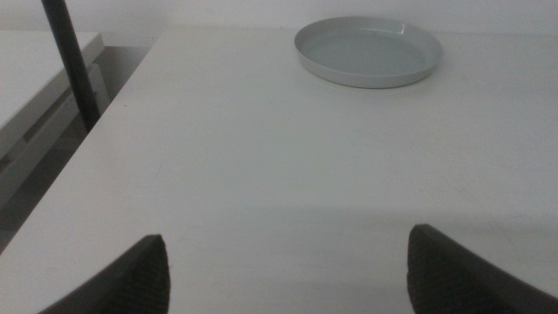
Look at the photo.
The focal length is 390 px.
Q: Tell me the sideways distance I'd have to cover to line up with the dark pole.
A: Left: 20 cm
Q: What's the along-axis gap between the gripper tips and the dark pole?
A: 29 cm
